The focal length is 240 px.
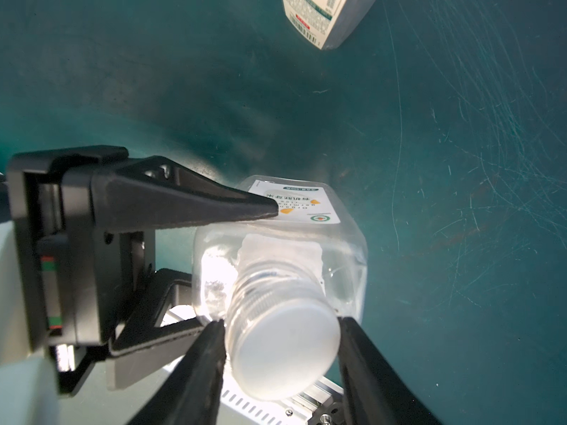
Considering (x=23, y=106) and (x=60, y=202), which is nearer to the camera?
(x=60, y=202)

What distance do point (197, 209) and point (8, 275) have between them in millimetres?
65

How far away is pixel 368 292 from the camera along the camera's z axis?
0.277 m

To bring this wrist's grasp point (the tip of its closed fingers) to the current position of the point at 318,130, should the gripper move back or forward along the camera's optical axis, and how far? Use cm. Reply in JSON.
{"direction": "forward", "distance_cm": 12.2}

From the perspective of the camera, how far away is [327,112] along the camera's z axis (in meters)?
0.214

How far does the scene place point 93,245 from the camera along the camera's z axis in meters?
0.088

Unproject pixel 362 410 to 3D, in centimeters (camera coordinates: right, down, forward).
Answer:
(2.5, 5.9, 8.1)

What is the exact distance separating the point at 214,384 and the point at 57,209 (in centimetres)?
8.2

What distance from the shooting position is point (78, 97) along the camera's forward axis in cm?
21.9

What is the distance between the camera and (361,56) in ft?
0.647

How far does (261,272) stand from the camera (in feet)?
0.308

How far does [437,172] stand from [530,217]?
0.341 ft

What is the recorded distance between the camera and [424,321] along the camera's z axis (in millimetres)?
287

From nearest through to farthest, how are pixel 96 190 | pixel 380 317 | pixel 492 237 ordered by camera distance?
pixel 96 190 → pixel 492 237 → pixel 380 317

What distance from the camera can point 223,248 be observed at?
4.10 inches

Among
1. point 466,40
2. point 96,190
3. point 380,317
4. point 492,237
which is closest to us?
point 96,190

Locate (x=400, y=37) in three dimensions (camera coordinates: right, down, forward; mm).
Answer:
(96, -134, 191)

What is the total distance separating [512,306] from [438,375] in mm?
117

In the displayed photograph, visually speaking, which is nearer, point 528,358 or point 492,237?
point 492,237

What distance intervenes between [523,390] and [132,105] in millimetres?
541

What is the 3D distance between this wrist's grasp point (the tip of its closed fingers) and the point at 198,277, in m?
0.041

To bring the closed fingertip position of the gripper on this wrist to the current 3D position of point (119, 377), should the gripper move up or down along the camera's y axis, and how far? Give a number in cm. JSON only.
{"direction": "down", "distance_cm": 2.2}

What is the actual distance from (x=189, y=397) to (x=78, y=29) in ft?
0.946

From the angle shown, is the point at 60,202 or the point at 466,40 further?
the point at 466,40

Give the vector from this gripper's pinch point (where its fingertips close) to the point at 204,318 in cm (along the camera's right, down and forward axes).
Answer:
(-3.3, -0.1, 1.1)

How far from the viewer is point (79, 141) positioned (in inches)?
9.21

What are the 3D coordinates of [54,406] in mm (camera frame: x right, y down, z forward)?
(-64, 50, 67)
